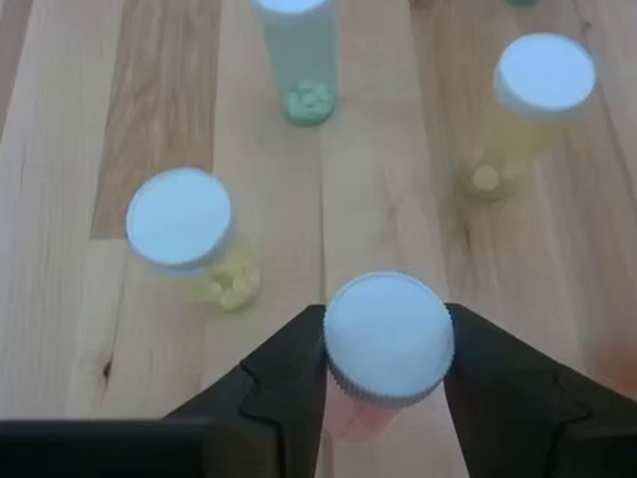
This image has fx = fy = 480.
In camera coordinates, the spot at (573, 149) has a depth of 19 cm.
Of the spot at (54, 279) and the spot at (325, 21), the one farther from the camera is the spot at (54, 279).
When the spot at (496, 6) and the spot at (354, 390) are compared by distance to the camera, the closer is the spot at (354, 390).
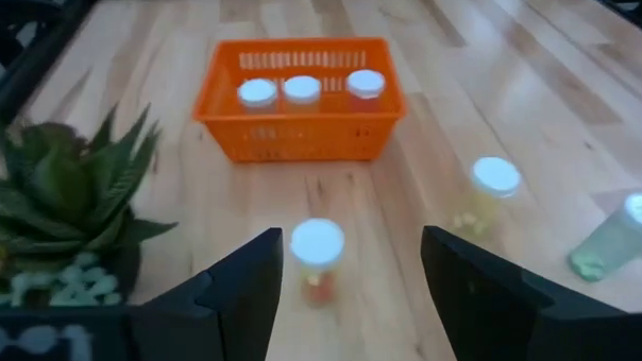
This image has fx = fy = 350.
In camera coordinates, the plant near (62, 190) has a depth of 15 cm.
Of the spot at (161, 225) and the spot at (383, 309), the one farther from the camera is the spot at (383, 309).
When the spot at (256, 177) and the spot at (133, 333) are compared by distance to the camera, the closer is the spot at (133, 333).
